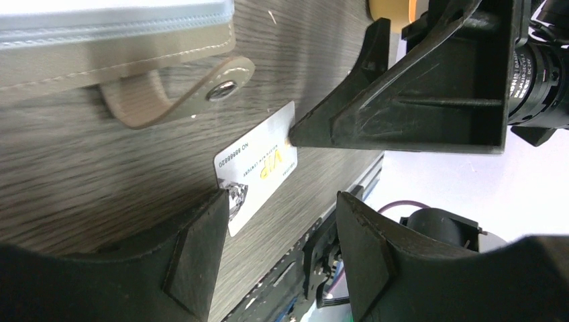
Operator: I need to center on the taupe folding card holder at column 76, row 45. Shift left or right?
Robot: Left
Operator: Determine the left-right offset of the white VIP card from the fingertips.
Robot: Left: 15 millimetres
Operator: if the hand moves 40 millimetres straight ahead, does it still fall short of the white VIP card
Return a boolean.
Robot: False
